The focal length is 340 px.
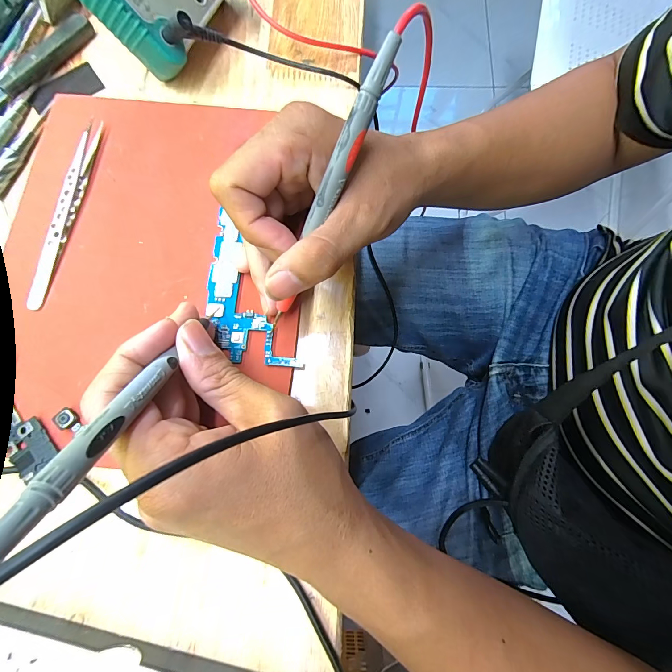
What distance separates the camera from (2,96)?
24.6cm

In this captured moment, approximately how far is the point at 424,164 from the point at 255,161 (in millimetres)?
97

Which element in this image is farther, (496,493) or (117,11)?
(496,493)

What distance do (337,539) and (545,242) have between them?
37.0 centimetres

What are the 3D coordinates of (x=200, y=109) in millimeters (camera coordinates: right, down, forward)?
(-97, -163, 245)

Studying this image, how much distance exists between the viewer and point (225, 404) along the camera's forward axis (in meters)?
0.15

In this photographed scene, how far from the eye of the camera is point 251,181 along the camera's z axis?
0.15 m

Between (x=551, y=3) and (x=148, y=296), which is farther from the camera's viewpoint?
(x=551, y=3)

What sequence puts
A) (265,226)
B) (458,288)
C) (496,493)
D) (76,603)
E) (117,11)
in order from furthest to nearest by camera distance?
1. (458,288)
2. (496,493)
3. (117,11)
4. (76,603)
5. (265,226)

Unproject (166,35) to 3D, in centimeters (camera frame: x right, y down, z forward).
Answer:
(-11.1, -19.6, 22.2)

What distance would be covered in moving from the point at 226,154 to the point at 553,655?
1.103 ft

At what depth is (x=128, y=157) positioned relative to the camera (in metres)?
0.24

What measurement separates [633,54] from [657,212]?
857 millimetres

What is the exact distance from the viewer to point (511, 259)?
0.35m

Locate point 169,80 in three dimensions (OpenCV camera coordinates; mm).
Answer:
(-124, -190, 253)

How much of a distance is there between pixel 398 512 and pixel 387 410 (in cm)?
55.3

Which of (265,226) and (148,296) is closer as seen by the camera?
(265,226)

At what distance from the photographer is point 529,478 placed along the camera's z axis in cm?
24.2

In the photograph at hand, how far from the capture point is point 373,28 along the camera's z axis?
53.89 inches

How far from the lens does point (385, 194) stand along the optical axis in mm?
166

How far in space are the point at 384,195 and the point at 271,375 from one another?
0.12m

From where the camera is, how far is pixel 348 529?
0.467 ft

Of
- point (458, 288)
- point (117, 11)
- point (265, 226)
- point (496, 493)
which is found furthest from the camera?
point (458, 288)
